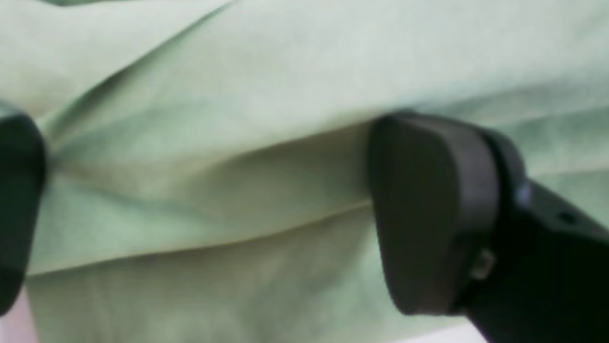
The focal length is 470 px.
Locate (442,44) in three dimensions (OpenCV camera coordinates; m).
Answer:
(0.027, -0.026, 0.100)

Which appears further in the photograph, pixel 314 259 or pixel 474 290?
pixel 314 259

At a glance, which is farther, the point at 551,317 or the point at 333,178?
the point at 333,178

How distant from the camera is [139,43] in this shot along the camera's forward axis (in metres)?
0.090

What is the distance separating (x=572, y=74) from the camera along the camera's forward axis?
4.19 inches

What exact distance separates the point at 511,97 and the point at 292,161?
0.153 feet

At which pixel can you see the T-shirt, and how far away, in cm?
[261, 82], 9.4 cm

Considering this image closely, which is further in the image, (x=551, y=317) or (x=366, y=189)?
(x=366, y=189)

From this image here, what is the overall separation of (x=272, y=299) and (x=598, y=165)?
3.20 inches

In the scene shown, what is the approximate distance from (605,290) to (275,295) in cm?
6.8

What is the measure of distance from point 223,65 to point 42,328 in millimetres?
81

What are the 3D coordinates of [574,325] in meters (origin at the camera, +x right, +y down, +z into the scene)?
(0.034, 0.020, 0.067)

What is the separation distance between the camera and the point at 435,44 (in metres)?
0.100

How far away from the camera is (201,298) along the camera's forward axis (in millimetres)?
113

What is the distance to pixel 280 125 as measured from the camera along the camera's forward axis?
0.310 ft

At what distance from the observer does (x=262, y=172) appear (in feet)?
0.334

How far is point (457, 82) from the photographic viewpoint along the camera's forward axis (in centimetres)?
10.0

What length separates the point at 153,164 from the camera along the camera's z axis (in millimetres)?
93
